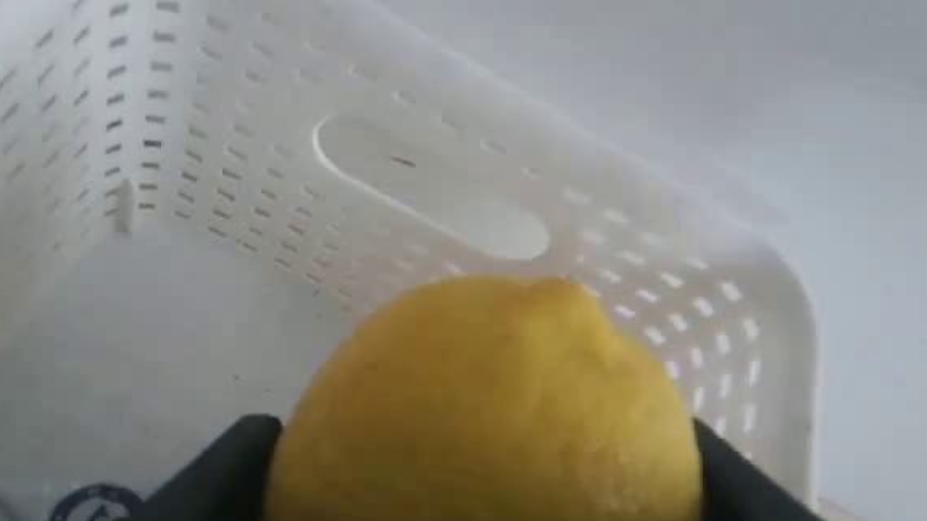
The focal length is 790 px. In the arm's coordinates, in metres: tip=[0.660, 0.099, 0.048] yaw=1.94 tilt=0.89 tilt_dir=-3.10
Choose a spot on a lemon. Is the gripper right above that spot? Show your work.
Lemon: pixel (484, 479)
Going straight down, the gripper lands at: (474, 476)
Error right in the picture ≈ -0.016 m
Error up in the picture ≈ -0.009 m
Picture right, in the arm's axes = (cos(yaw), sin(yaw)) = (cos(1.94), sin(1.94)) = (-0.361, 0.933)
Picture up, in the arm's axes = (-sin(yaw), cos(yaw)) = (-0.933, -0.361)
Move = error right · picture right + error up · picture up = -0.016 · (-0.361, 0.933) + (-0.009) · (-0.933, -0.361) = (0.014, -0.012) m
New position = tip + move = (0.660, 0.099) + (0.014, -0.012) = (0.674, 0.087) m
Length of the move = √(0.014² + (-0.012)²) = 0.018 m
Lined up (within 0.02 m)? 0.018 < 0.02, so yes
